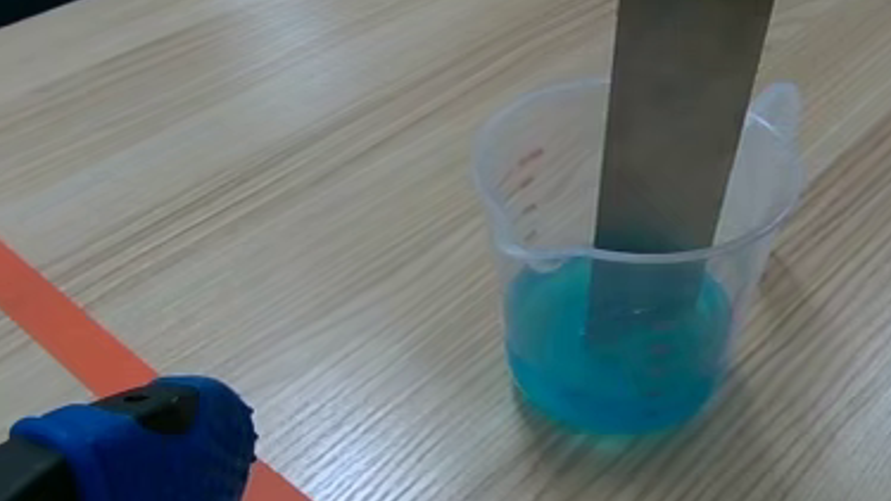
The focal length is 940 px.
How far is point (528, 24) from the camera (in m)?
0.512
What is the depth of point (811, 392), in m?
0.326
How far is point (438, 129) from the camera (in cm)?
44.0
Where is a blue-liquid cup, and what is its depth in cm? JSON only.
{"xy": [618, 335], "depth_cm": 27.5}
